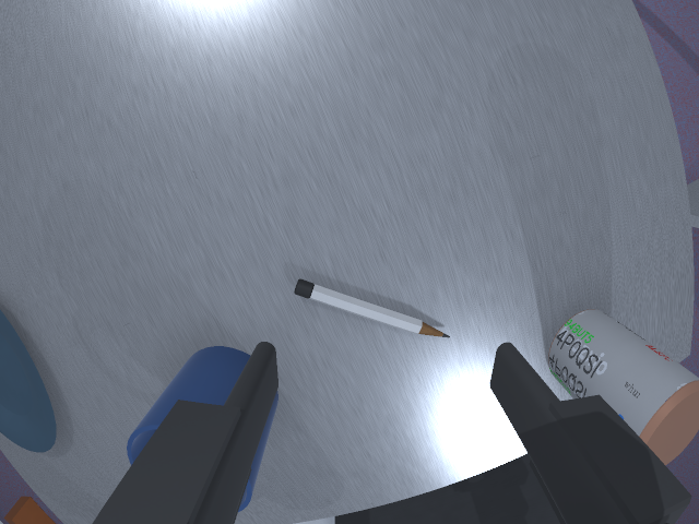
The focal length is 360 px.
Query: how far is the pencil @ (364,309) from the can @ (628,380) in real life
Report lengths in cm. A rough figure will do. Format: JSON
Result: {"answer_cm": 17}
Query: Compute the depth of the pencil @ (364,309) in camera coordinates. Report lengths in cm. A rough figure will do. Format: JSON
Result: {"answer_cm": 23}
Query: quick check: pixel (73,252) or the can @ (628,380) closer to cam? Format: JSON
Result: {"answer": "can @ (628,380)"}
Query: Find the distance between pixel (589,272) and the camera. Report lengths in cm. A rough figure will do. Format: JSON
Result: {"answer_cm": 23}
